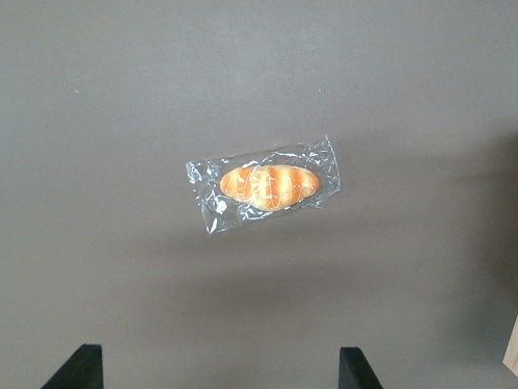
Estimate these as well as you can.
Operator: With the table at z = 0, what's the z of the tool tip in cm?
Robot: 40.7 centimeters
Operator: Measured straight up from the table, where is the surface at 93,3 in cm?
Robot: 0.0 centimeters
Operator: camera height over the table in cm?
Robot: 55.8 centimeters
